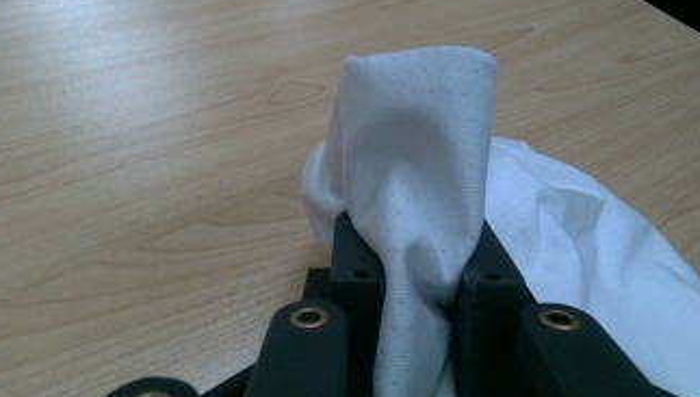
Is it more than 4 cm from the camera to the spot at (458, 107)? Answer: yes
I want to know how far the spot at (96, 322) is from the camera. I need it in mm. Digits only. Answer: 139
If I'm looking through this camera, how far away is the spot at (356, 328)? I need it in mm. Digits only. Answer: 81
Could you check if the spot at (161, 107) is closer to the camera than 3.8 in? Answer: no
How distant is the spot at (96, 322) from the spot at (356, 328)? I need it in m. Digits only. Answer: 0.097
